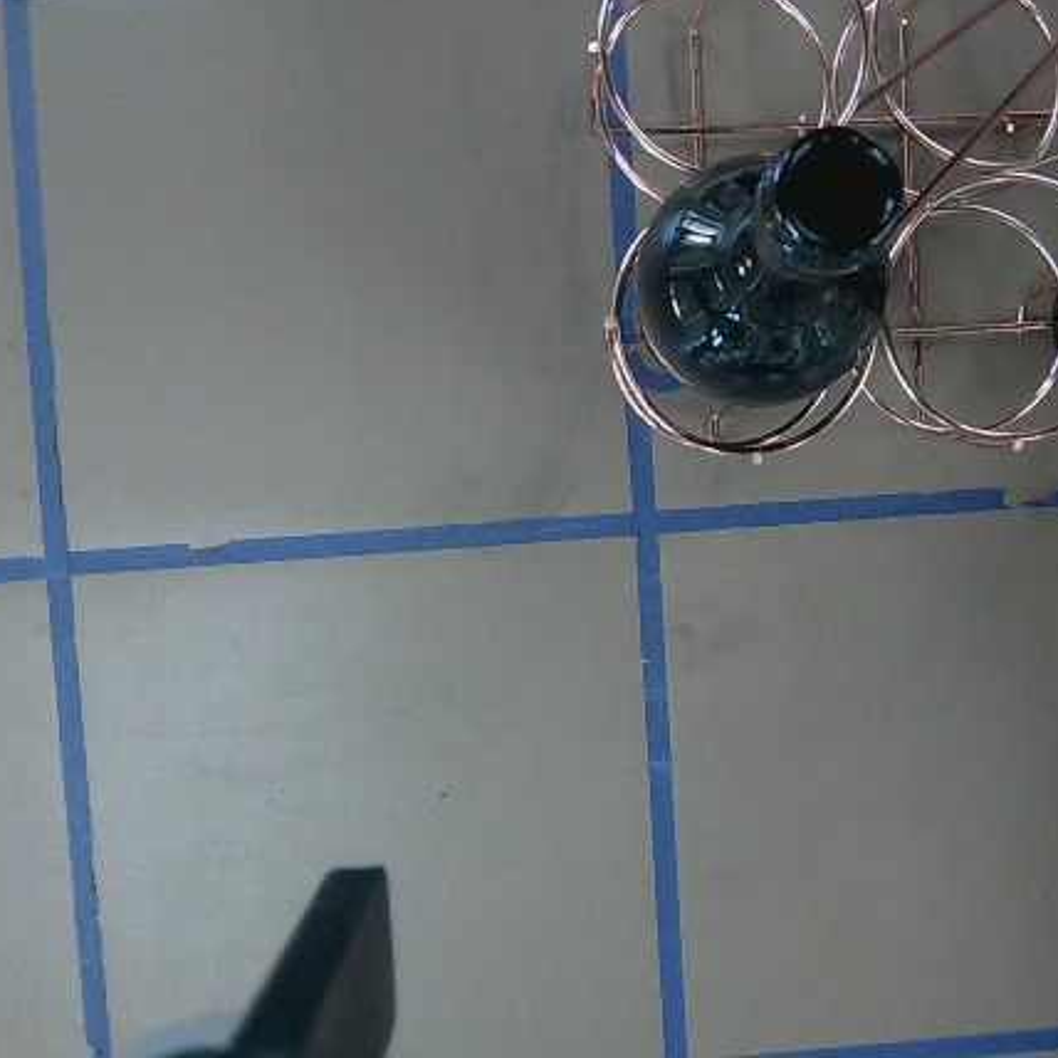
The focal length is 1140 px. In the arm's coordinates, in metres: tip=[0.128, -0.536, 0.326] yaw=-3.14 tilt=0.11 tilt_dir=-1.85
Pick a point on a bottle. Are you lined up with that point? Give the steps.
Bottle: at (765, 322)
Where the gripper would land: (654, 615)
Error right in the picture ≈ 0.025 m
Error up in the picture ≈ 0.099 m
Picture right, in the arm's axes = (cos(yaw), sin(yaw)) = (cos(-3.14), sin(-3.14)) = (-1.000, -0.002)
Picture up, in the arm's axes = (-sin(yaw), cos(yaw)) = (0.002, -1.000)
Move = error right × picture right + error up × picture up = 0.025 × (-1.000, -0.002) + 0.099 × (0.002, -1.000) = (-0.025, -0.099) m
New position = tip + move = (0.128, -0.536) + (-0.025, -0.099) = (0.103, -0.635) m
Length of the move = √((-0.025)² + (-0.099)²) = 0.102 m
Lined up (within 0.02 m)? 0.102 ≥ 0.02, so no
